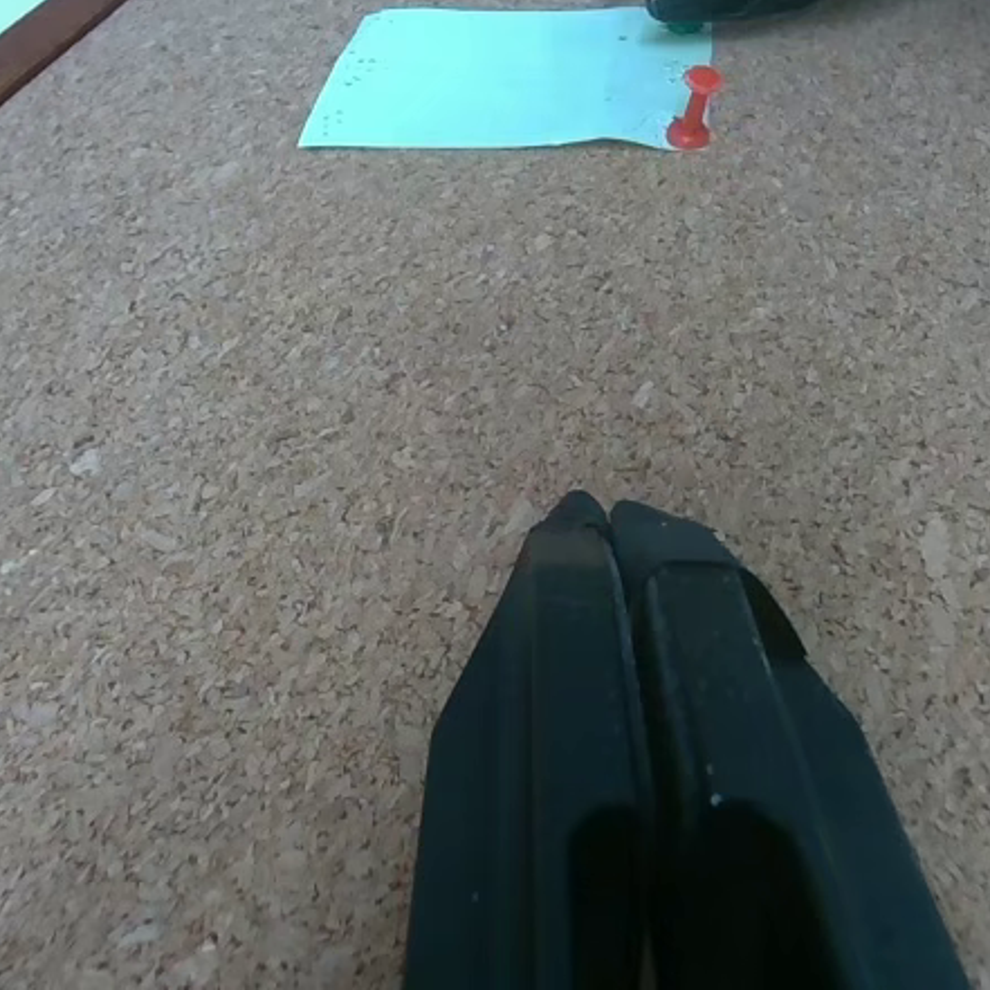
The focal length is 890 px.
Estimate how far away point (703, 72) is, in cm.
14.8
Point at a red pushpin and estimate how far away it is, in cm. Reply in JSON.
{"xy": [690, 135], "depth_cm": 15.5}
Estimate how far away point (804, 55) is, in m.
0.168
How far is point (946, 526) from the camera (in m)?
0.104
